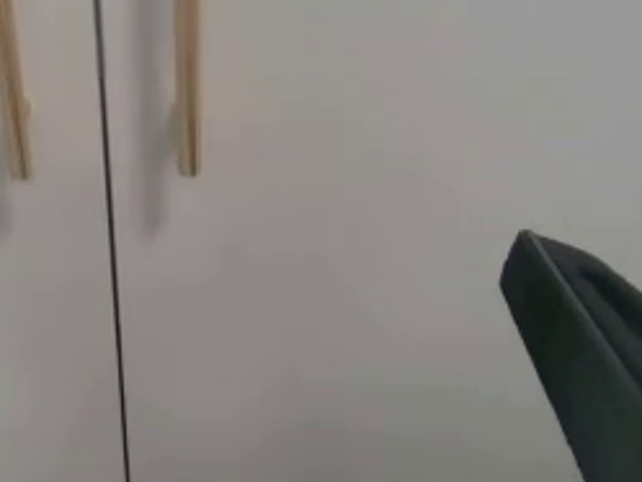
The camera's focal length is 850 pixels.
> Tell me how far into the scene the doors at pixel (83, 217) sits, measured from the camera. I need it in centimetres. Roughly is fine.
about 43 centimetres
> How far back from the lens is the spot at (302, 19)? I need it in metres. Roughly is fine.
about 0.40 metres
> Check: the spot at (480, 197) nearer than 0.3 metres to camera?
no
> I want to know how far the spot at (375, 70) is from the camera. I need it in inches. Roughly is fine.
about 16 inches
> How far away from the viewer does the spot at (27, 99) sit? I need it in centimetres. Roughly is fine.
about 39 centimetres
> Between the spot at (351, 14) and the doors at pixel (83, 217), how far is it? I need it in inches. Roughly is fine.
about 6 inches
